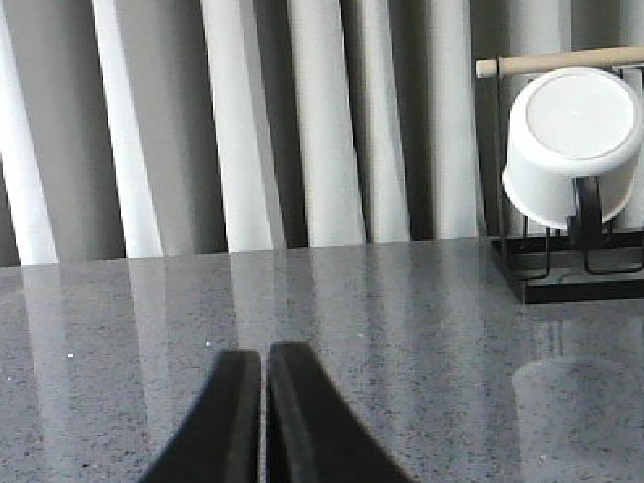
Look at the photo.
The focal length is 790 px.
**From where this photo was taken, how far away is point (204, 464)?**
Maybe 8.2cm.

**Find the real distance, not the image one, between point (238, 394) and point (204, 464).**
I'd say 1.6cm.

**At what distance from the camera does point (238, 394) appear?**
Somewhere near 9.8cm.

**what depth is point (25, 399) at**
Roughly 50.8cm.

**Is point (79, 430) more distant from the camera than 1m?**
no

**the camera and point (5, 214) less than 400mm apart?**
no

